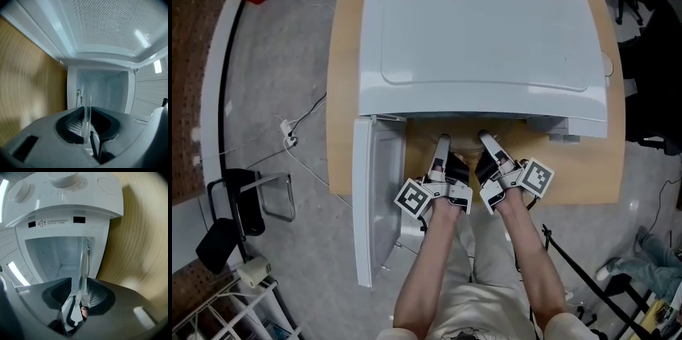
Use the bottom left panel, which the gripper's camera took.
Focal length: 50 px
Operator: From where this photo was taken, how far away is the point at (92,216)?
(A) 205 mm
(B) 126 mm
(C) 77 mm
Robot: (C)
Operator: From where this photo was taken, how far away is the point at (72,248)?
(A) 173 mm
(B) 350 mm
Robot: (B)
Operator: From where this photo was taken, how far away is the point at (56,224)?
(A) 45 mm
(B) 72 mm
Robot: (B)
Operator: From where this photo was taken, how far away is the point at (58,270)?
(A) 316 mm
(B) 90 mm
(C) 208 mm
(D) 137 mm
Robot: (A)
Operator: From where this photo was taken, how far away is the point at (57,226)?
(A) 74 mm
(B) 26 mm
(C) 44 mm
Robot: (A)
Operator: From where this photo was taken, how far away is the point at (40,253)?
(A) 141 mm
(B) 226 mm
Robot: (A)
